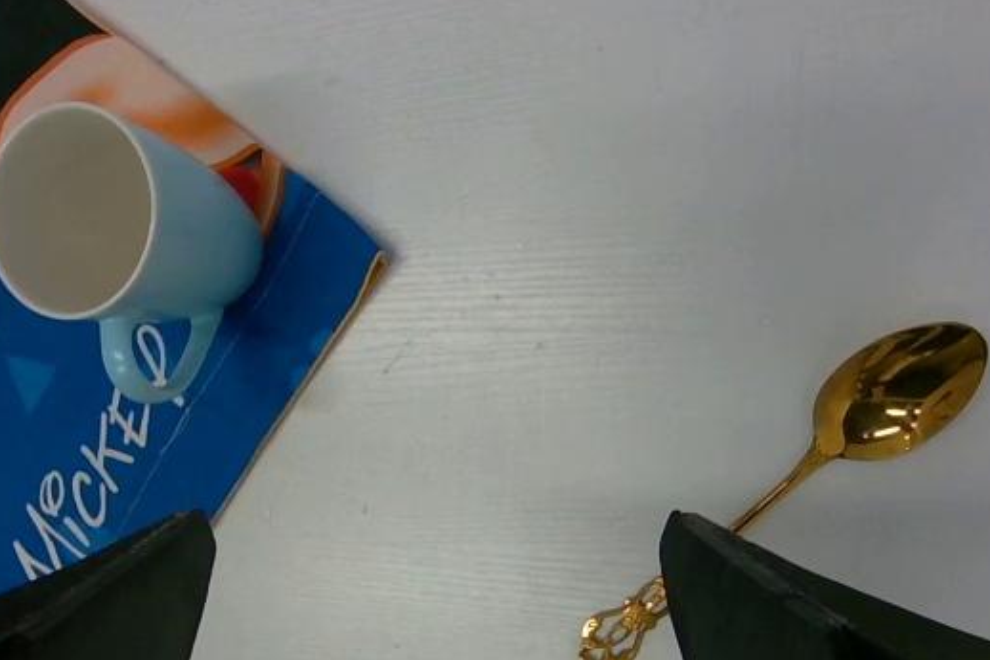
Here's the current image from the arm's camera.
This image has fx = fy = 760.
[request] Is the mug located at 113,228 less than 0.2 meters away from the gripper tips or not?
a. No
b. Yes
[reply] a
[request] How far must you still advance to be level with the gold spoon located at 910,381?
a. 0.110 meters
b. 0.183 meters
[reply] a
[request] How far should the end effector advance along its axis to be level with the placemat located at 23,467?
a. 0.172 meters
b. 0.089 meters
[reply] a
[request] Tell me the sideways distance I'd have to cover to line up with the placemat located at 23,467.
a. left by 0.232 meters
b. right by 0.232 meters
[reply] a
